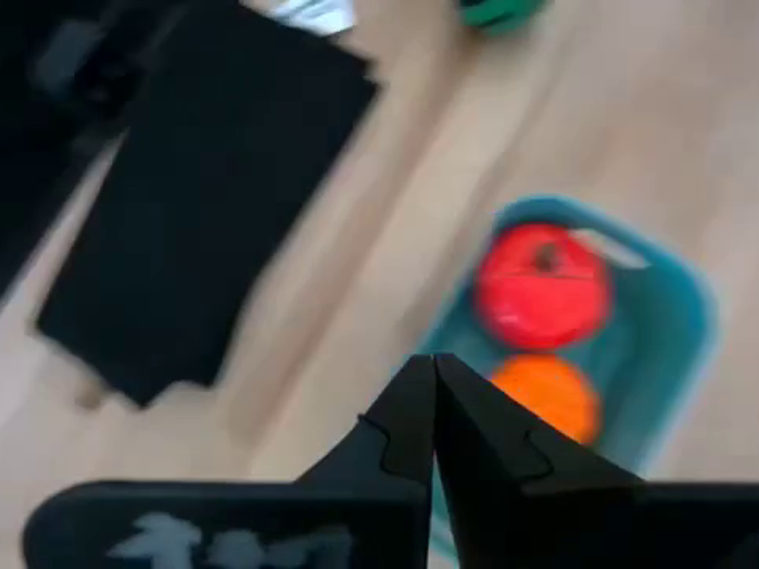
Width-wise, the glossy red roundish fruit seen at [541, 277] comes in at 0.063m.
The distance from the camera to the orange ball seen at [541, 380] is 0.254m.
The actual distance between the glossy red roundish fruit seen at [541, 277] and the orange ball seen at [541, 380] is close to 0.052m.
